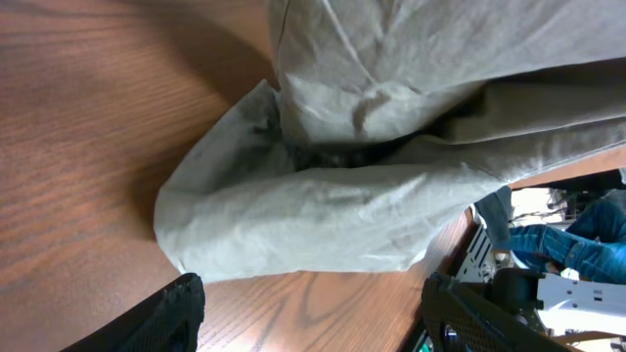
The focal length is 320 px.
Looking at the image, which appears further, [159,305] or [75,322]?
[75,322]

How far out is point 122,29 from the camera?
1.192 feet

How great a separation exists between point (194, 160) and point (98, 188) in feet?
0.31

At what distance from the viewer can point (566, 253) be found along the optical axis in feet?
5.19

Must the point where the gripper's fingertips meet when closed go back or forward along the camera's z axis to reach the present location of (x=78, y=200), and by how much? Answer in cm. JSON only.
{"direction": "forward", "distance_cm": 20.7}

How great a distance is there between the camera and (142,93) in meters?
0.36

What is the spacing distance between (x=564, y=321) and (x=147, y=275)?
547 mm

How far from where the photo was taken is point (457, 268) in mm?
609

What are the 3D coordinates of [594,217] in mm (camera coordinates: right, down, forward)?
(1574, 233, 1775)

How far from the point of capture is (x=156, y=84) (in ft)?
1.22

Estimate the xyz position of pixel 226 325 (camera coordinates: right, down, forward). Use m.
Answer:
(-0.101, 0.168, 0.357)

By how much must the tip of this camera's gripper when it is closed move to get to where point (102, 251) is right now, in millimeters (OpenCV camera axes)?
(-205, 39, 209)

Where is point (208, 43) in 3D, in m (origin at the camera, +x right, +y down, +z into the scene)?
(-0.144, -0.179, 0.426)

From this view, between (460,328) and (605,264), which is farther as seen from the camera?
(605,264)

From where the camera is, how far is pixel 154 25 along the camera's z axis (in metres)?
0.39

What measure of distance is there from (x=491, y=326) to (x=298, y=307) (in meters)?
0.38

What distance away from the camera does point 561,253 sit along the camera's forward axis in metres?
1.60

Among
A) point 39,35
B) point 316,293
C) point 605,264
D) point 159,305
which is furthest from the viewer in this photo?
point 605,264

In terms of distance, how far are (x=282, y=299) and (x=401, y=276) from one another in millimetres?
234

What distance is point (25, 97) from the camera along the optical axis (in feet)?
0.97

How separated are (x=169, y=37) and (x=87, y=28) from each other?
0.281 ft

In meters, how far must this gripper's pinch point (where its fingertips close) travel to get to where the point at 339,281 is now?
0.39

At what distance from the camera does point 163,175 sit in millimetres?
354

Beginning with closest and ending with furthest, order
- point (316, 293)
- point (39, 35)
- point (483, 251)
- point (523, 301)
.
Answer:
point (39, 35) < point (316, 293) < point (523, 301) < point (483, 251)

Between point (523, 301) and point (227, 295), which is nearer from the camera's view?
point (227, 295)

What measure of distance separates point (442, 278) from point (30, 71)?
1.310 feet

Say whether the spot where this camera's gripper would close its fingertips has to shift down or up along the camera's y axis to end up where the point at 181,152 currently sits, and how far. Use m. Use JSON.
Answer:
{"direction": "up", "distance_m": 0.062}
